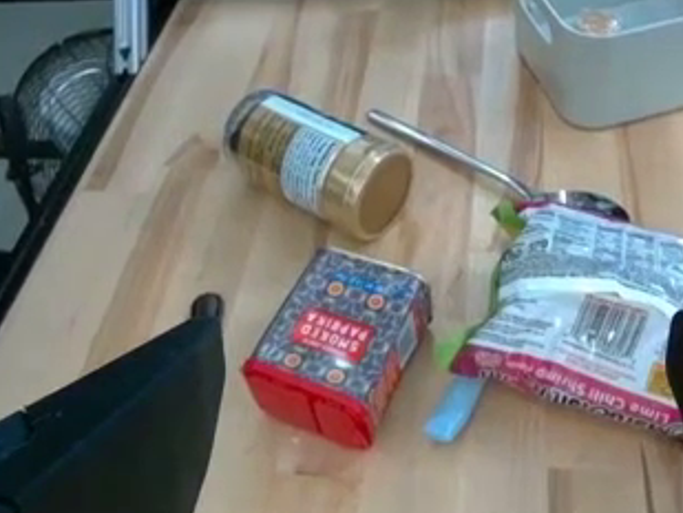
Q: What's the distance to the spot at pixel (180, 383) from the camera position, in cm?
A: 9.1 cm.
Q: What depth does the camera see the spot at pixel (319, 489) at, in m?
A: 0.348 m.
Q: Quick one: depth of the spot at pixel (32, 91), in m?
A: 1.217 m.
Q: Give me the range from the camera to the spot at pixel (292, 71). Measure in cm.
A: 55.6 cm.
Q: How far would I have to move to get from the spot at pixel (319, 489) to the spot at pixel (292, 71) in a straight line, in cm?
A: 33.0 cm.
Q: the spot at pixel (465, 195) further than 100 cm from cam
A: No.
